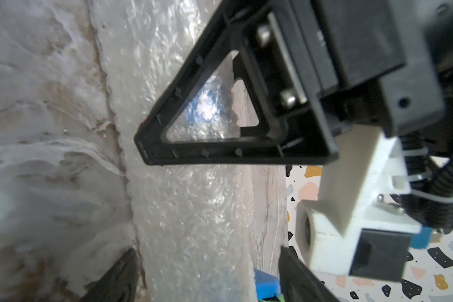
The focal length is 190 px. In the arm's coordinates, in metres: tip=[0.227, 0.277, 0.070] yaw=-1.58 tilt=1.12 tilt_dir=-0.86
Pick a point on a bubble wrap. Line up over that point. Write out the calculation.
Bubble wrap: pixel (189, 216)
Where the gripper would land: (198, 255)
Gap right in the image: about -0.006 m
Gap up in the image: about 0.019 m
Image right, in the arm's axes = (cos(yaw), sin(yaw)) = (cos(-1.58), sin(-1.58)) = (-0.009, -1.000)
Image up, in the arm's axes = (-sin(yaw), cos(yaw)) = (1.000, -0.009)
Move = gap right * image right + gap up * image up = -0.006 * (-0.009, -1.000) + 0.019 * (1.000, -0.009) = (0.019, 0.006) m
Target = tip + move = (0.227, 0.277) + (0.019, 0.006) = (0.246, 0.283) m
Distance to move = sqrt(0.019^2 + 0.006^2) = 0.01992 m
Lined up before the move (within 0.02 m)? 0.01992 < 0.02, so yes
